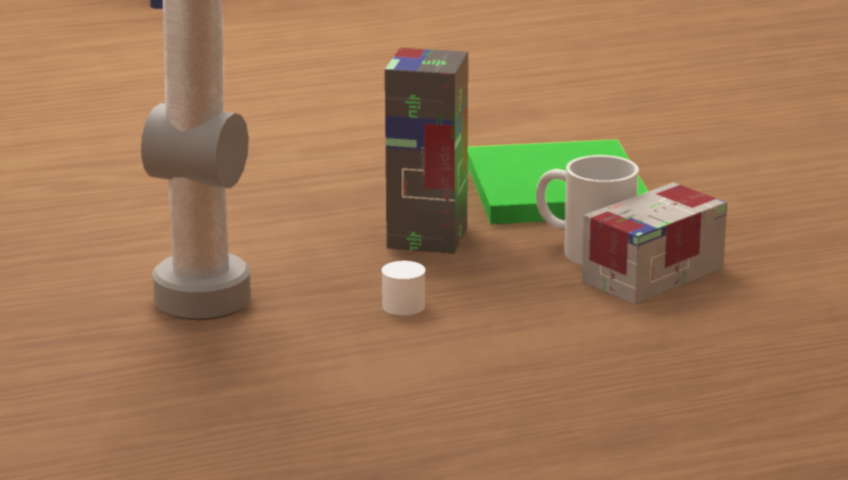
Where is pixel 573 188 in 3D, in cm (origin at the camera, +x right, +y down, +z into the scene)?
(14.7, -5.1, 214.2)

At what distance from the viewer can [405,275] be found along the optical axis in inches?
80.68

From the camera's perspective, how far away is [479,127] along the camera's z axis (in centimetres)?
252.6

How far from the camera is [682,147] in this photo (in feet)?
8.083

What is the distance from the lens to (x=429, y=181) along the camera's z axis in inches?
85.20

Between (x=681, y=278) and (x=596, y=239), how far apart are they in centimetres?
9.4

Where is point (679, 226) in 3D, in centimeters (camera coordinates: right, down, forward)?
(24.5, -1.3, 208.7)

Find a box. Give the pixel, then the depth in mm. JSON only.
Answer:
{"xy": [426, 149], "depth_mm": 2151}

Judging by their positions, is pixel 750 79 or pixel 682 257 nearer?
pixel 682 257

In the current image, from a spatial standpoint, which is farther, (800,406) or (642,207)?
(642,207)

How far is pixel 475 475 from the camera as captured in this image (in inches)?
69.92

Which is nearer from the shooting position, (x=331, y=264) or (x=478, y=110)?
(x=331, y=264)

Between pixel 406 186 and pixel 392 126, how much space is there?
0.211 feet

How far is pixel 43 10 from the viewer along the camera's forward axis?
116.20 inches

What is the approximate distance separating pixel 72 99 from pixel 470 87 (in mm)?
481

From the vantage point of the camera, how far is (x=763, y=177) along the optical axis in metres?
2.378

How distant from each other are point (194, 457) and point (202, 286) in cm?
26.8

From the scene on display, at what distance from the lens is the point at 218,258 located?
205.0 cm
